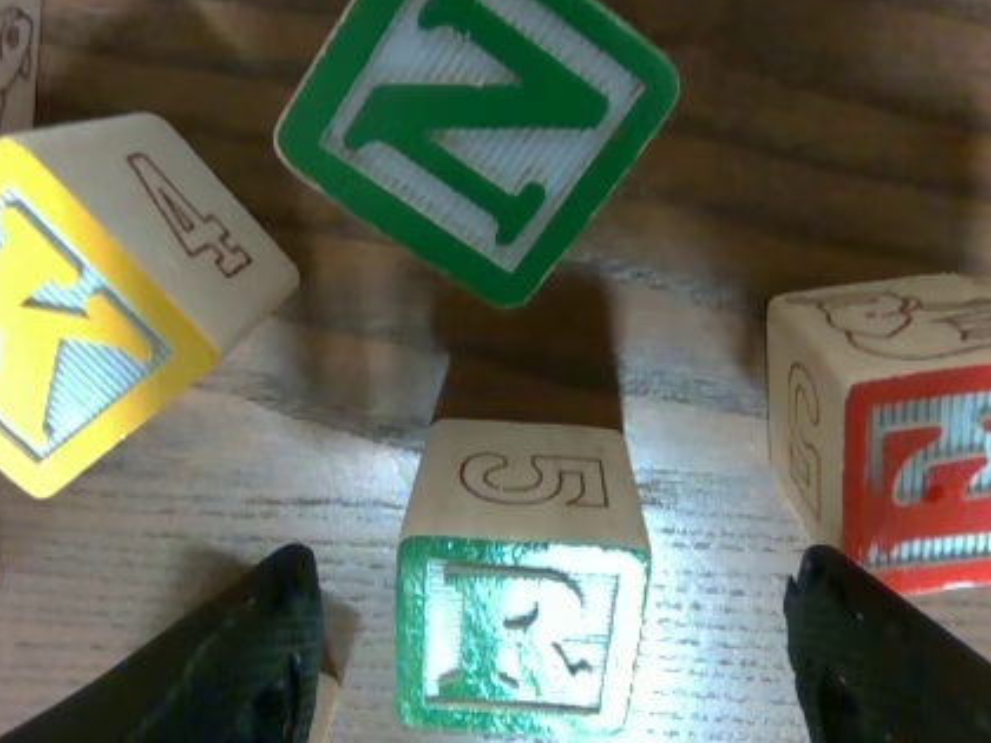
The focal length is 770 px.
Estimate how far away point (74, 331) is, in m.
0.080
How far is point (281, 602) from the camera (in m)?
0.083
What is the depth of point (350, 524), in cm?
12.3
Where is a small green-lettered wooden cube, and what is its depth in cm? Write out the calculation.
Location: (524, 531)
Endpoints: (400, 571), (648, 587)
Size in the image = √((648 - 400)² + (587 - 571)²) = 249 px
Actual size ≈ 2.9 cm
Distance from the camera = focal length × actual size / size in the image = 770 × 2.9 / 249 = 9.0 cm
